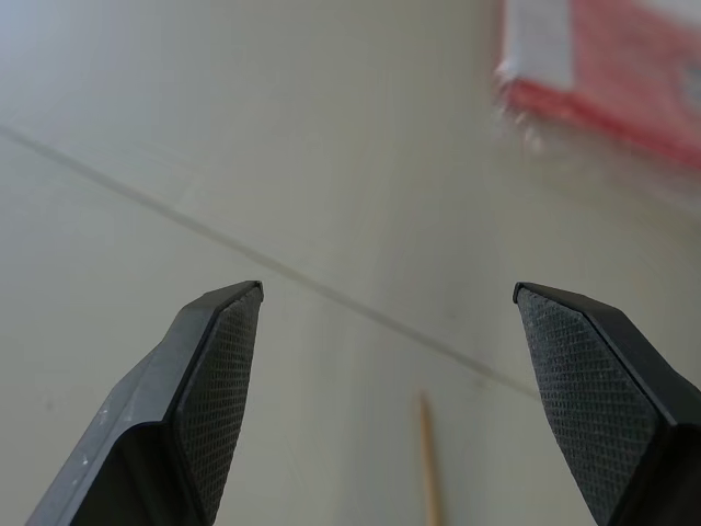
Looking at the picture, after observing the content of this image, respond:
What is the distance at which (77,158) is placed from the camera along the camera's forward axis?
216 mm

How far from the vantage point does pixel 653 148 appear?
0.303 meters

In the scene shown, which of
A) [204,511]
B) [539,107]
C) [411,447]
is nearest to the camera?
[204,511]

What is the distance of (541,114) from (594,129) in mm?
39

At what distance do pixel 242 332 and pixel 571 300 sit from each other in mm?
65

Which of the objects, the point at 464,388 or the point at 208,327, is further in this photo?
the point at 464,388

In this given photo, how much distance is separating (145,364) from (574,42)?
35.2 centimetres

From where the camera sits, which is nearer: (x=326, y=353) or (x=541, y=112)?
(x=326, y=353)

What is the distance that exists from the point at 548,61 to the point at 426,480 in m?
0.276

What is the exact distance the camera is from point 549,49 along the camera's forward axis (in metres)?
0.298

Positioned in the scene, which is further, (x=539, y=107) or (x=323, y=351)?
(x=539, y=107)

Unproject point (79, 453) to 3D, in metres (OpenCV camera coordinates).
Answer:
(-0.036, 0.025, 0.056)

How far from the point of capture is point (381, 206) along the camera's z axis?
244 millimetres

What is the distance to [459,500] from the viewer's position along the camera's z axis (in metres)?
0.193

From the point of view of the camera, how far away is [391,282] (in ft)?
0.751

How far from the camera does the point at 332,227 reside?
23.3 centimetres

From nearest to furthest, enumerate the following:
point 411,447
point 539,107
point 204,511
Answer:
point 204,511 < point 411,447 < point 539,107

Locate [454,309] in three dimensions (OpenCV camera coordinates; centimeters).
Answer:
(5.5, 2.4, 23.0)

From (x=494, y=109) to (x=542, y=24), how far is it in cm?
7.7

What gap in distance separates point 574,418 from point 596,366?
13 millimetres

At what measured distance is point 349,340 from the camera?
21.3cm

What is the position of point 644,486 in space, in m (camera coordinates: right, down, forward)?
(0.041, 0.031, 0.060)

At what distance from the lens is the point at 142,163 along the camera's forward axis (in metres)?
0.223
